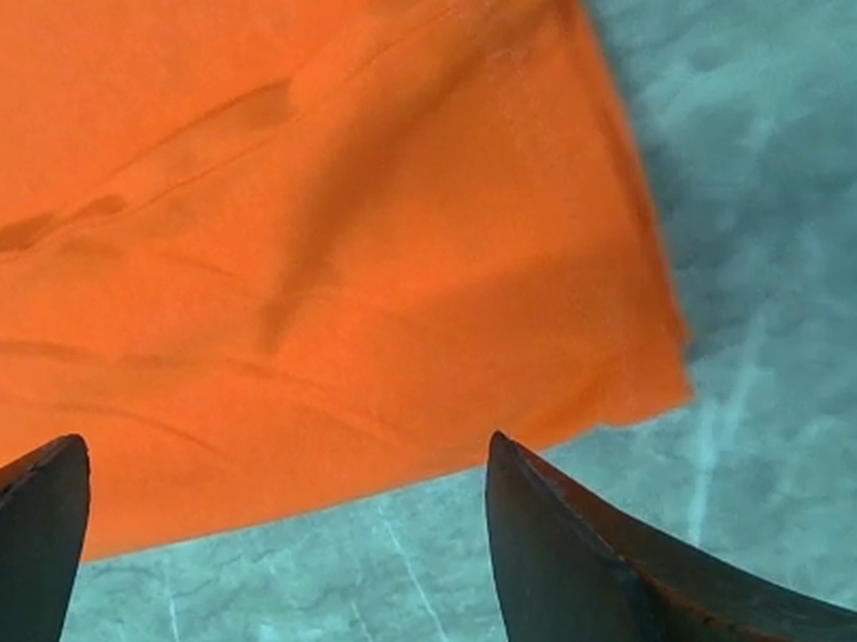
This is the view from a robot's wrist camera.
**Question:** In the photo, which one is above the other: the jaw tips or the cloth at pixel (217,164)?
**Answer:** The cloth at pixel (217,164).

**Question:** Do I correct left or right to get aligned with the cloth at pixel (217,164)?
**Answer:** Left.

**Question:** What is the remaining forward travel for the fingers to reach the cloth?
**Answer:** 9.6 cm.

